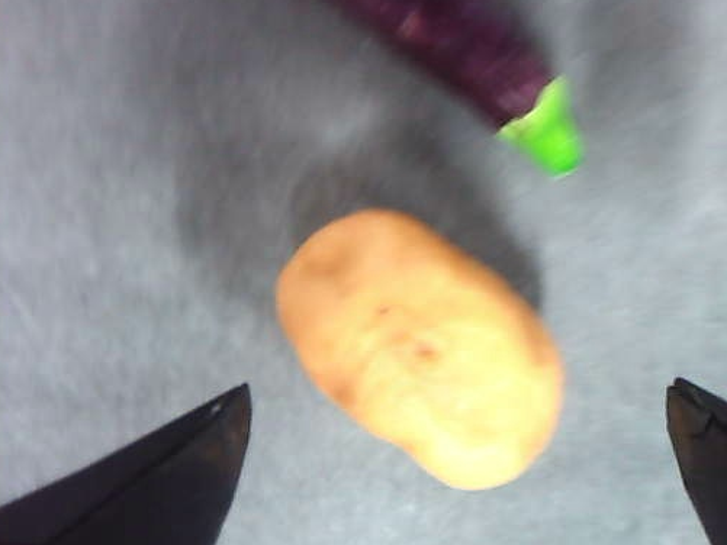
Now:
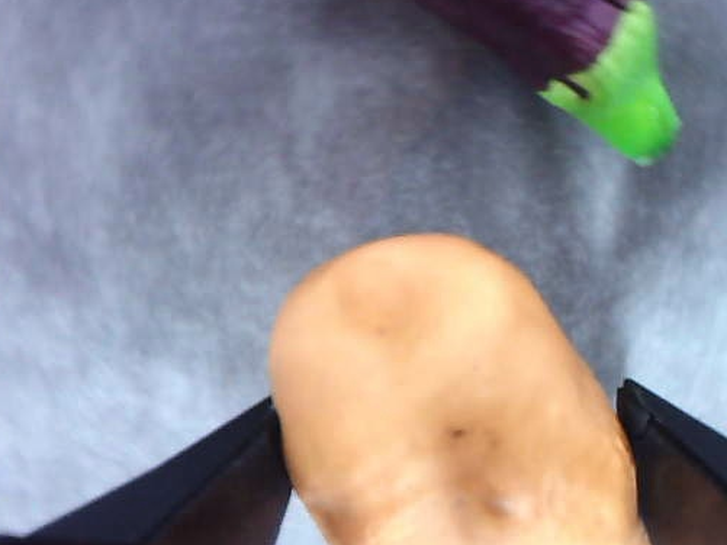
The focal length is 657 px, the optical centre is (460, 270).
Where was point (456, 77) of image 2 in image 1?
[443, 123]
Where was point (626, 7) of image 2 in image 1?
[547, 83]
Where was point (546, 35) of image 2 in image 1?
[502, 96]
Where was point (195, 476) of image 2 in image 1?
on the gripper
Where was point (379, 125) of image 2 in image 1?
[394, 151]
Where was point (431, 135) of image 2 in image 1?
[427, 159]
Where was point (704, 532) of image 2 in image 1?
on the gripper
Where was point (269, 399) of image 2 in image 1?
on the gripper
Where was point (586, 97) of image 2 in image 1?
[525, 134]
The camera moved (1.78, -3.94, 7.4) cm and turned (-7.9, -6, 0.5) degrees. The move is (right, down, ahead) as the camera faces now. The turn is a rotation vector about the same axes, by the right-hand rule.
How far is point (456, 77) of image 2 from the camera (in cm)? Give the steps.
Same point in image 1: (443, 123)
Lens distortion: small
Without the rotation = (443, 123) rotated by (7.9, 6, -0.5) degrees = (511, 23)
Disparity in x = 511 - 456 = 55 px
Pixels from centre = 511 - 460 = 51 px
Depth = (focal length * move right - pixels from centre * move ahead) / disparity = (657 * 1.78 - 51 * 7.4) / 55 = (1169.46 - 377.4) / 55 = 792.06 / 55 = 14.4 cm
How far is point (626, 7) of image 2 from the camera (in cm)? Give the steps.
Same point in image 1: (547, 83)
Lens distortion: small
Without the rotation = (547, 83) rotated by (7.9, 6, -0.5) degrees = (623, -26)
Disparity in y = -26 - 7 = -33 px
Pixels from centre = -26 - 270 = -296 px
Depth = (focal length * move down - pixels from centre * move ahead) / disparity = (657 * (-3.94) - (-296) * 7.4) / (-33) = (-2588.58 - (-2190.4)) / (-33) = -398.18 / (-33) = 12.1 cm
